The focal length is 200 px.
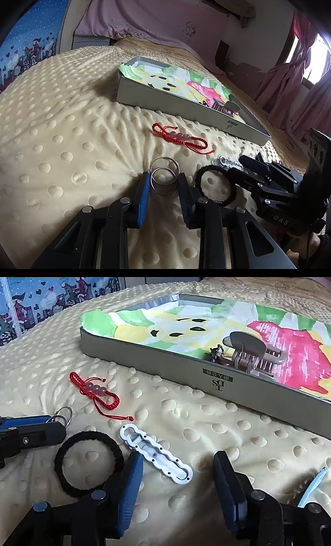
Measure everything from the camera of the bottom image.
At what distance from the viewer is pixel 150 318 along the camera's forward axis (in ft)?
1.017

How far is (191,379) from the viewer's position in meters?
0.158

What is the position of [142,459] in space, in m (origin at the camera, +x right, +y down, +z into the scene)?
(-0.014, 0.028, 0.117)

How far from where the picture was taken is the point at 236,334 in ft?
0.484

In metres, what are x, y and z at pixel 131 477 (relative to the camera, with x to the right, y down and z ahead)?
(-0.017, 0.032, 0.094)

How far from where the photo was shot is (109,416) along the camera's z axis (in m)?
0.149

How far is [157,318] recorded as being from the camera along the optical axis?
1.030 feet

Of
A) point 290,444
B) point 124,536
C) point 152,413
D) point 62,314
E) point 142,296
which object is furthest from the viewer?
point 142,296

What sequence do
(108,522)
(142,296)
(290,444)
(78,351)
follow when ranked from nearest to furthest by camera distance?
(108,522) → (290,444) → (78,351) → (142,296)

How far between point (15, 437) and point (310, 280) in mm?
1323

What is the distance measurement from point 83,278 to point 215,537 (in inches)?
44.45

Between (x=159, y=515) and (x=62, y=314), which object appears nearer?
(x=159, y=515)

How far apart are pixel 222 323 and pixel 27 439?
0.305m

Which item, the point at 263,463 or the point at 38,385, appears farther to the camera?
the point at 38,385

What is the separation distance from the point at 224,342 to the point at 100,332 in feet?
0.525

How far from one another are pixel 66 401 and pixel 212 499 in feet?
0.478

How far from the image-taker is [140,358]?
176 millimetres

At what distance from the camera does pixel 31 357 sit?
243 mm

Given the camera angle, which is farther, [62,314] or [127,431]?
[62,314]

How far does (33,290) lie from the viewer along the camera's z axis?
0.617m

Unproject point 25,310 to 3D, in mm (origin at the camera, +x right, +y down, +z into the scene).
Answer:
(-609, -420, 624)

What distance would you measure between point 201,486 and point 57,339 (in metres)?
0.309

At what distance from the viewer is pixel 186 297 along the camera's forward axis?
35.2 centimetres
